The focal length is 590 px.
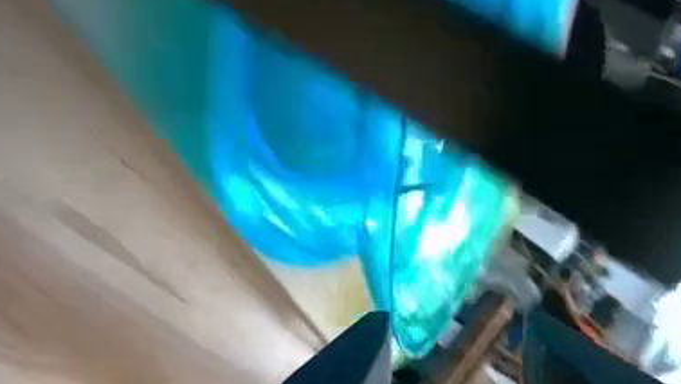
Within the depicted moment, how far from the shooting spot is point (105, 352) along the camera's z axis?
0.719ft

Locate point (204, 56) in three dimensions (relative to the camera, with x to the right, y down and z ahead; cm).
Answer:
(-3.8, -3.9, 17.7)

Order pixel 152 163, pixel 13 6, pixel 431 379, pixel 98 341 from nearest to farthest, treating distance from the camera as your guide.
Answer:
pixel 13 6 → pixel 152 163 → pixel 98 341 → pixel 431 379

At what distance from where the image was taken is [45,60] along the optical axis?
14.3 cm

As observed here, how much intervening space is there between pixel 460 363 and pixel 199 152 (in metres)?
1.38

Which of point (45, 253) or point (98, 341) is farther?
point (98, 341)

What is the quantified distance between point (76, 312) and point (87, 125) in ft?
0.23

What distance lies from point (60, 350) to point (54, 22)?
11.2cm

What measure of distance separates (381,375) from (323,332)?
12.52 inches

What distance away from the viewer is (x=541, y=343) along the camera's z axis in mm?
86

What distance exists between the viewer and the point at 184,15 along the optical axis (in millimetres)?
164

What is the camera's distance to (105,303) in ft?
0.67

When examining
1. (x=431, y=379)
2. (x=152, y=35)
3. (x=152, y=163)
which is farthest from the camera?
(x=431, y=379)

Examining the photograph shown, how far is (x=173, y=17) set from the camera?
0.16 meters

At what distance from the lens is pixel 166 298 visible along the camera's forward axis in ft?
0.76

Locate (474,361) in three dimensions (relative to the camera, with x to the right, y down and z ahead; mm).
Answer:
(357, 450, 1494)

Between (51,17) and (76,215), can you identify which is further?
(76,215)

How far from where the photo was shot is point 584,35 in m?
0.40

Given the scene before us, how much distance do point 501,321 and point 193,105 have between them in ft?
4.71

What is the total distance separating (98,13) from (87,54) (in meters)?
0.01

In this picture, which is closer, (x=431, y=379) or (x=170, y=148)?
(x=170, y=148)

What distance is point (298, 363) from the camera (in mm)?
390

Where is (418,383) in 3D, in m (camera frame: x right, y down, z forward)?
(0.210, 0.509, 1.512)
